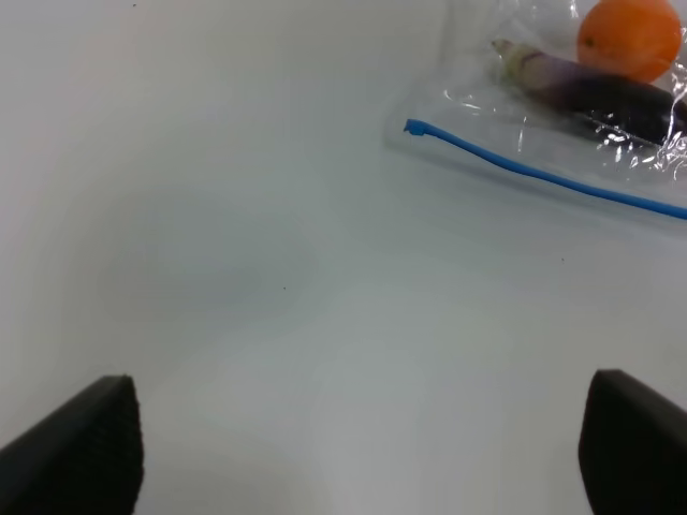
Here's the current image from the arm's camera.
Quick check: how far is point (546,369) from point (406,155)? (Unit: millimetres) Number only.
206

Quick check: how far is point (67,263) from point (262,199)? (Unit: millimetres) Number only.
145

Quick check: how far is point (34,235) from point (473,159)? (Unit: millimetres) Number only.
340

